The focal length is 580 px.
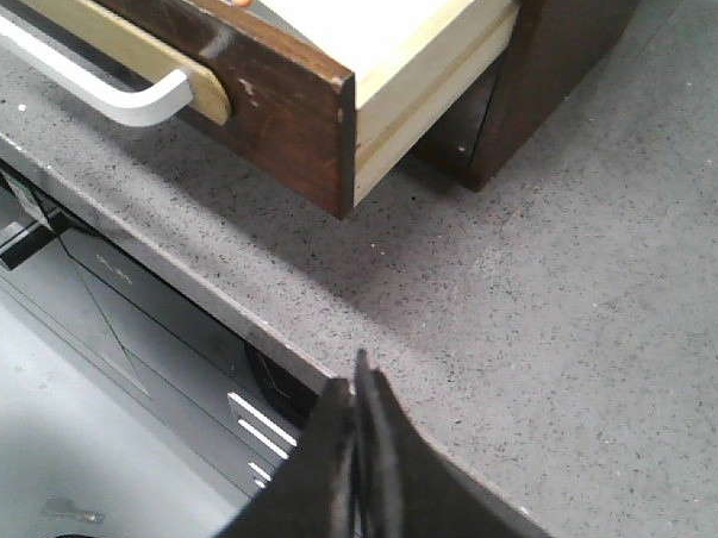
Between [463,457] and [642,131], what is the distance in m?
0.305

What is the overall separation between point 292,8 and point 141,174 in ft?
0.525

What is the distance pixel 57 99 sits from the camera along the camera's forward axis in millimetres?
439

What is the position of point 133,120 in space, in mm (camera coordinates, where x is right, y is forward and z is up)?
(-92, 239, 61)

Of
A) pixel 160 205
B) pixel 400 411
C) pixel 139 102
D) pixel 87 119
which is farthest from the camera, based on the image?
pixel 87 119

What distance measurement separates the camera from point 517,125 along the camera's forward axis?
0.396 meters

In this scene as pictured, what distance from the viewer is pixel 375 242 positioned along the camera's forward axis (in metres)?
0.384

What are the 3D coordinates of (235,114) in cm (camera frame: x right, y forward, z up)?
(-5.3, 24.7, 6.5)

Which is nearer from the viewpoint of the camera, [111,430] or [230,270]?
[230,270]

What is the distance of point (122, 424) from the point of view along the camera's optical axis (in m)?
1.220

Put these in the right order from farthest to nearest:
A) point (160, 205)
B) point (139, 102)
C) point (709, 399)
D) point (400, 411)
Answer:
point (160, 205), point (709, 399), point (139, 102), point (400, 411)

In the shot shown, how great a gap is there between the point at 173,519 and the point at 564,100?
1037mm

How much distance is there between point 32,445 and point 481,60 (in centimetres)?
123.5

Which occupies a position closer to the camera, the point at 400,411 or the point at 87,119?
the point at 400,411

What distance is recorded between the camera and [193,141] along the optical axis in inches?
16.67

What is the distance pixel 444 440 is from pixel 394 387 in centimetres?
3.9

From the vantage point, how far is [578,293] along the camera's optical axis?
373 mm

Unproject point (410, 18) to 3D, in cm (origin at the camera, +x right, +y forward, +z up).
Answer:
(2.8, 32.2, 13.8)

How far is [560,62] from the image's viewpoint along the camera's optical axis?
0.391 meters

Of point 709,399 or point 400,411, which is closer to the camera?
point 400,411

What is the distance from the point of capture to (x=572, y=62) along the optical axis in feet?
1.374

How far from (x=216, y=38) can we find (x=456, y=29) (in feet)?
0.328

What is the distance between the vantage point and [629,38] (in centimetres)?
53.0
